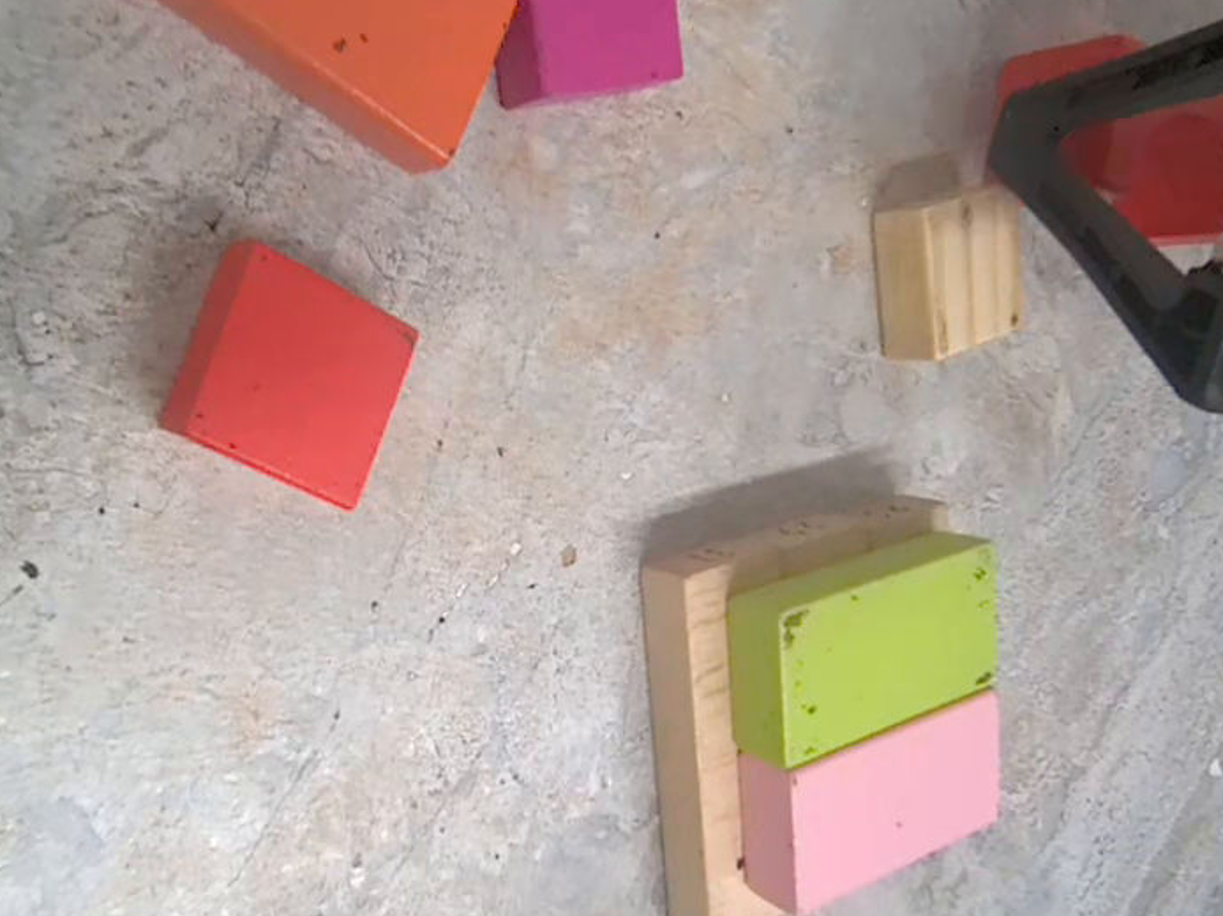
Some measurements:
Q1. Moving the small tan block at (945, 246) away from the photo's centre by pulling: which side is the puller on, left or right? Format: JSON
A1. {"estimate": "right"}

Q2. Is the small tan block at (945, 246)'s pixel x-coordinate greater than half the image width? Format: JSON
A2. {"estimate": "yes"}

